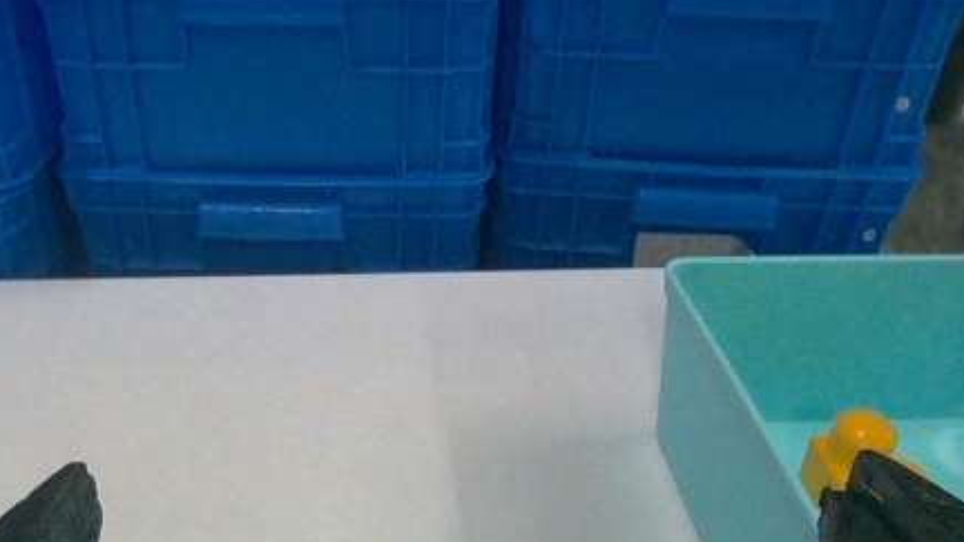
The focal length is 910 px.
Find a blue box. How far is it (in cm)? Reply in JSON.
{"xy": [210, 54], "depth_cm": 59.8}
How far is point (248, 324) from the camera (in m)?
0.57
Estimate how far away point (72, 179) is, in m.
0.65
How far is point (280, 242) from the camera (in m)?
0.67
